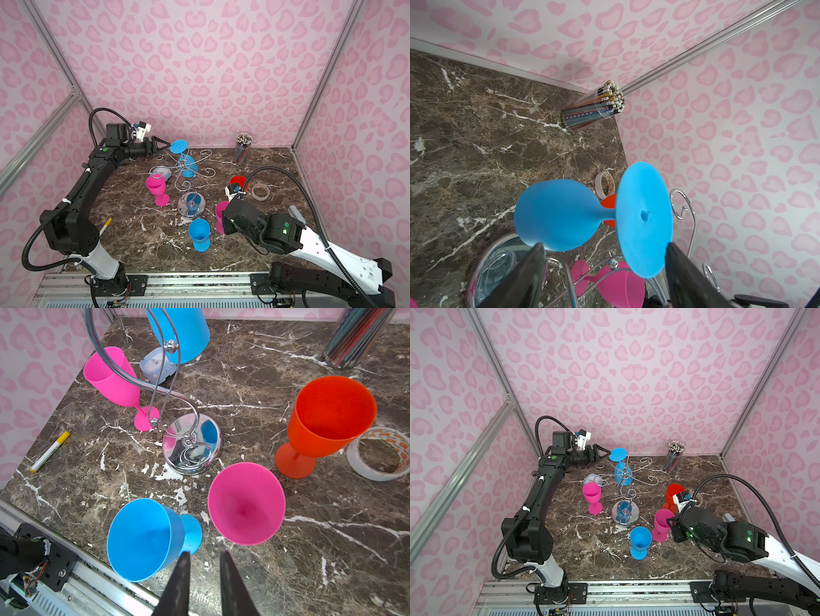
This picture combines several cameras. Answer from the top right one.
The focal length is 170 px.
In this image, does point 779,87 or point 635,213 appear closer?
point 635,213

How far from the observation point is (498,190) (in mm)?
333

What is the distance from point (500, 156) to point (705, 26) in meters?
0.714

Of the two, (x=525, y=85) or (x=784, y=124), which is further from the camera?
(x=784, y=124)

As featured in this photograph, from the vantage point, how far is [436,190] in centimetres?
25.7

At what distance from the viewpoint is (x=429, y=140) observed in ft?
0.864

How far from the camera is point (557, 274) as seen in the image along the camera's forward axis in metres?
0.400

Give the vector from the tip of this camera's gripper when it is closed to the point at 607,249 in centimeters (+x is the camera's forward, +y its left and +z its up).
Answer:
(47.4, 1.9, -24.5)

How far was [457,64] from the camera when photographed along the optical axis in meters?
0.324

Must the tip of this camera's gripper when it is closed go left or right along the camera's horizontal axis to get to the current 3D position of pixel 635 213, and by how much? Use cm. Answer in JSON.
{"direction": "right", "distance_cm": 2.2}

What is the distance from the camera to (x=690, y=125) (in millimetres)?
764

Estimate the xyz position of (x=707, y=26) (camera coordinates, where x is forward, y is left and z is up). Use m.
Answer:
(0.595, -0.305, 0.396)

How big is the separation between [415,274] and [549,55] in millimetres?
481

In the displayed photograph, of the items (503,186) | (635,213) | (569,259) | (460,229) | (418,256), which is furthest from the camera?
(569,259)

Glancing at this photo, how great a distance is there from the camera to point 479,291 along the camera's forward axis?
259 millimetres

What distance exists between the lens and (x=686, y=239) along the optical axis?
0.828m

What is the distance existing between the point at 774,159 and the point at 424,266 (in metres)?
0.950

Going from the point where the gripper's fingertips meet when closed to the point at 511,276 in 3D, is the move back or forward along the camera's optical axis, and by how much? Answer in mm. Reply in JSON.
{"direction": "back", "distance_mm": 26}

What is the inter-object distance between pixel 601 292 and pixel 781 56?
853 millimetres

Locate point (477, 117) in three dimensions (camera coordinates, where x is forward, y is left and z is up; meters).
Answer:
(0.332, 0.280, 0.069)

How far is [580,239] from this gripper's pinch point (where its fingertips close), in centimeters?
8.7

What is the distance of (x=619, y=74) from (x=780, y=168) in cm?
66.5

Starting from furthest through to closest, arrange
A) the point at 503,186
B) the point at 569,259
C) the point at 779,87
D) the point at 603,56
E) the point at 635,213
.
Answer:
the point at 779,87
the point at 603,56
the point at 569,259
the point at 503,186
the point at 635,213

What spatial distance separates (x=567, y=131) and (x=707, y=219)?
68.5 cm

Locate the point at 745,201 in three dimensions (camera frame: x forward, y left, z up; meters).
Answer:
(0.708, -0.504, -0.171)

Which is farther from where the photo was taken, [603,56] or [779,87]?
[779,87]

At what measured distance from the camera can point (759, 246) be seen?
70.3 cm
